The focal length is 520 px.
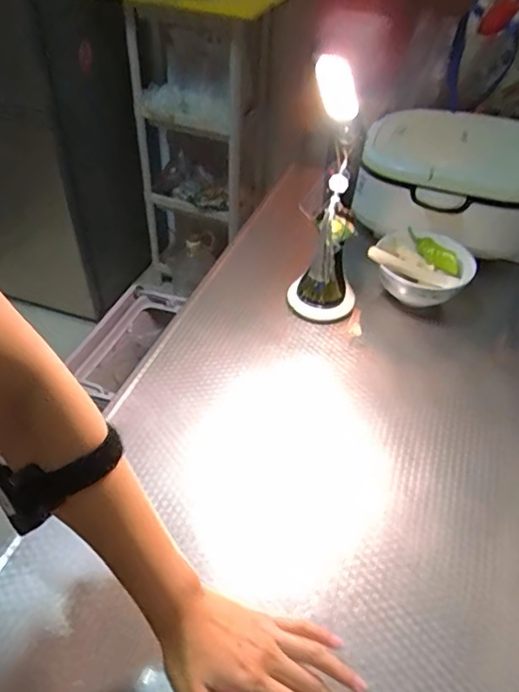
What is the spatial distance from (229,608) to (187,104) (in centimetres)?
218.9

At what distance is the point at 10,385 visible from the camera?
1.127ft

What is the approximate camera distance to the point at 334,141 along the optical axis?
732 mm

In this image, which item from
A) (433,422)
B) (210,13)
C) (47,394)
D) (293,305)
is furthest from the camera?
(210,13)

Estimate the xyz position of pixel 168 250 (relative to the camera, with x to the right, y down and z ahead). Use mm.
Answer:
(-401, -421, 2307)

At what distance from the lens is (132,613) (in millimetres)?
487

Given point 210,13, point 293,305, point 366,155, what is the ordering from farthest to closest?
point 210,13, point 366,155, point 293,305

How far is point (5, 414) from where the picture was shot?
34.7cm

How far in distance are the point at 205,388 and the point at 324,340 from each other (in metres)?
0.202

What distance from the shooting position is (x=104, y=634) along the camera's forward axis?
0.475 m

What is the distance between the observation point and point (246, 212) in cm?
214.3

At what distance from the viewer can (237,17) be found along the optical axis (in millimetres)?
2174

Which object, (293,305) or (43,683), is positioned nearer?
(43,683)

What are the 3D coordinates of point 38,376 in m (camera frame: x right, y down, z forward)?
(-0.148, 0.021, 0.350)

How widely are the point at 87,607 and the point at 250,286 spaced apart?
645 millimetres

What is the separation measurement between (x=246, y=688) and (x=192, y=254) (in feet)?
5.920

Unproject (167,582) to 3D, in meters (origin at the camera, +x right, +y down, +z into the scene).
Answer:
(-0.071, 0.184, 0.407)

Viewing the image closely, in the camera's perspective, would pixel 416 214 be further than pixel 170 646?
Yes

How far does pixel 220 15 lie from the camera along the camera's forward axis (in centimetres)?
218.4

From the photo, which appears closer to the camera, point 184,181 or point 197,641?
point 197,641

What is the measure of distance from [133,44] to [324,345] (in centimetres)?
185.2

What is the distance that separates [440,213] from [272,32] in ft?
4.930

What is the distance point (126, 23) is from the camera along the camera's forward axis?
207.3cm
